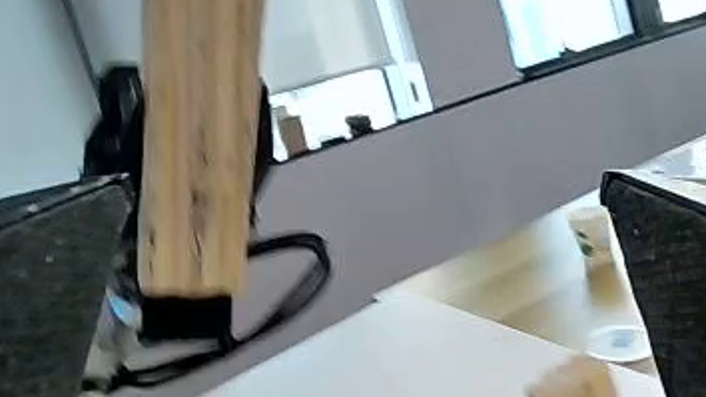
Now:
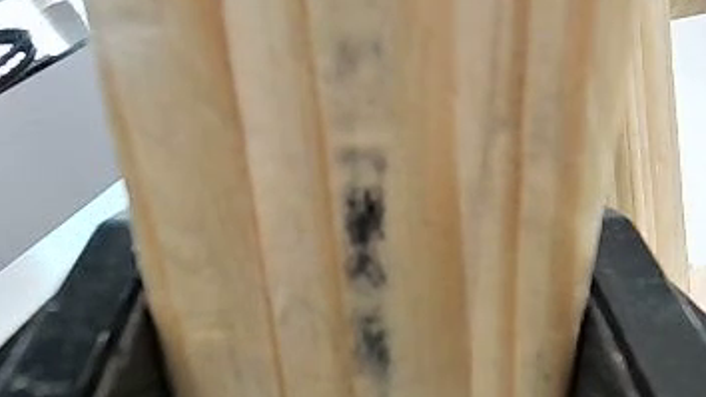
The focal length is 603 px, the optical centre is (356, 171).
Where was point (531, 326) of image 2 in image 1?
out of view
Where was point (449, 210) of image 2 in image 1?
out of view
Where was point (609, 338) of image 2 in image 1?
out of view
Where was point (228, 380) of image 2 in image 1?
out of view
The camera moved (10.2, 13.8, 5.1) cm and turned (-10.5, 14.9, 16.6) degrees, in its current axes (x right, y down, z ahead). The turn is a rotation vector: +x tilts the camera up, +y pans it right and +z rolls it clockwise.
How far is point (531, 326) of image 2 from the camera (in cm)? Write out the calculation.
Match in image 1: out of view, so can't triangulate
Depth ≈ 6.1 cm
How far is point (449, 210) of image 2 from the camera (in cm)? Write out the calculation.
Match in image 1: out of view, so can't triangulate
Depth ≈ 5.6 cm
